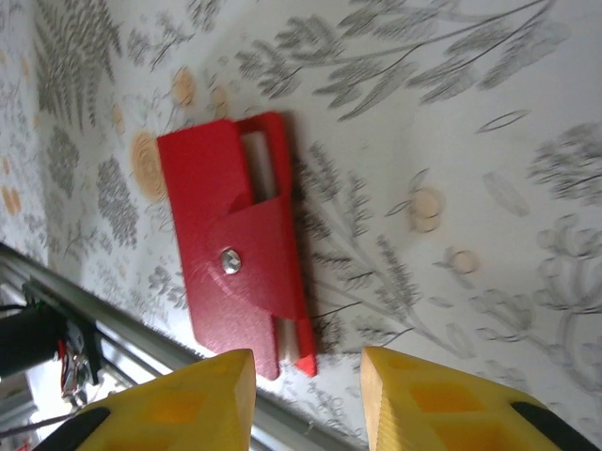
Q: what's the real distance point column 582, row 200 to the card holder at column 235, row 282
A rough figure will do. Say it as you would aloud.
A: twelve centimetres
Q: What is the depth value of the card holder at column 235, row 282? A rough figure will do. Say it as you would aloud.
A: fifteen centimetres
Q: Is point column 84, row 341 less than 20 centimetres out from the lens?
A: no
